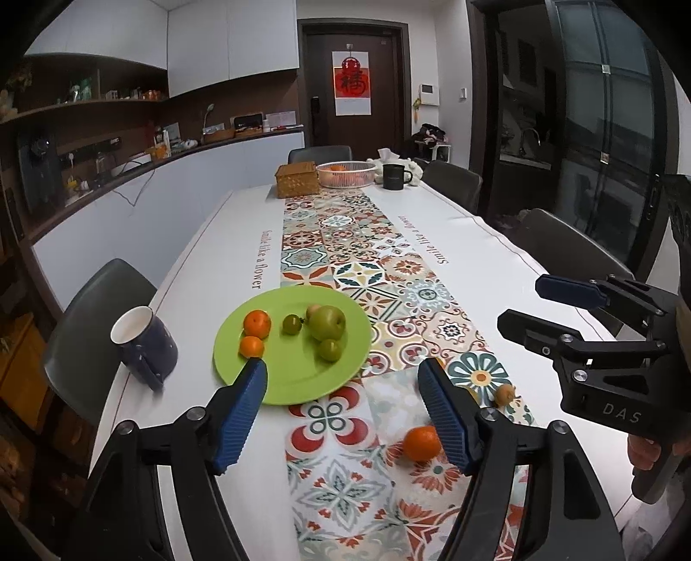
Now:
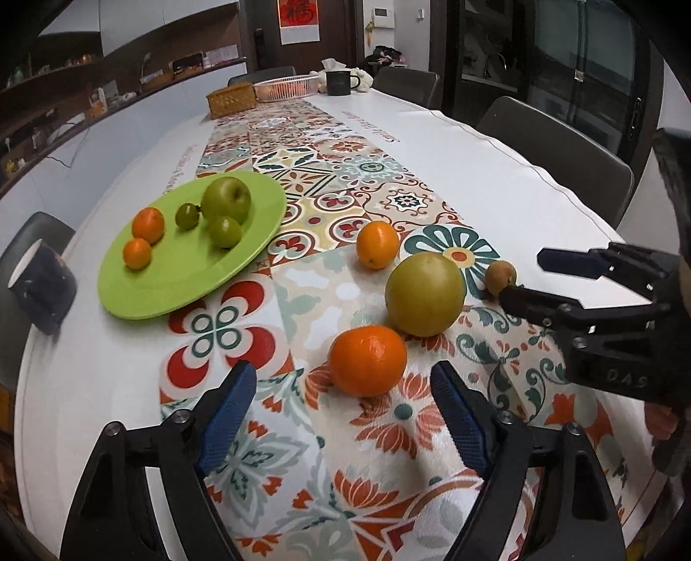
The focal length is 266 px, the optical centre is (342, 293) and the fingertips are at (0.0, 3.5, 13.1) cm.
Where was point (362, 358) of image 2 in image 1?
[420, 441]
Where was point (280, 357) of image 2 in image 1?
[371, 438]
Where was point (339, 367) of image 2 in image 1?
[407, 445]
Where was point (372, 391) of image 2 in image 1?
[423, 458]
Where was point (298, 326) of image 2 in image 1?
[382, 420]
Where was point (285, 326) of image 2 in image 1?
[374, 420]
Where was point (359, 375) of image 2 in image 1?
[417, 449]
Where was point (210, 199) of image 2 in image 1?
[319, 323]
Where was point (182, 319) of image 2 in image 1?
[300, 407]
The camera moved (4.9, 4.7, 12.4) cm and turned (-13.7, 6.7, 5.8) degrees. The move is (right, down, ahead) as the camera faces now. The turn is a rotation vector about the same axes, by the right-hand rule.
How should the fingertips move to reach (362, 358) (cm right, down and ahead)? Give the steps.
Match in image 1: (420, 441)
Lens distortion: too large to triangulate
Estimated depth ≈ 11.8 cm
Right of the camera = (x − centre x) × depth / focal length = (362 − 342) × 11.8 / 266 = 0.9 cm
Down from the camera = (y − centre y) × depth / focal length = (358 − 293) × 11.8 / 266 = 2.9 cm
Offset = (right, down, depth) − fingertips = (0.9, 2.9, 11.8) − (0.0, 3.5, 13.1) = (0.9, -0.6, -1.3) cm
If I closed now, would that point be between the fingertips? yes
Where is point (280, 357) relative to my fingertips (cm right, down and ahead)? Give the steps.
Match in image 1: (371, 438)
Lens distortion: too large to triangulate
Estimated depth ≈ 15.7 cm
Right of the camera ≈ -3.8 cm
Down from the camera ≈ 4.0 cm
Offset = (right, down, depth) − fingertips = (-3.8, 4.0, 15.7) − (0.0, 3.5, 13.1) = (-3.8, 0.5, 2.6) cm
If I closed now, would that point be between the fingertips? no
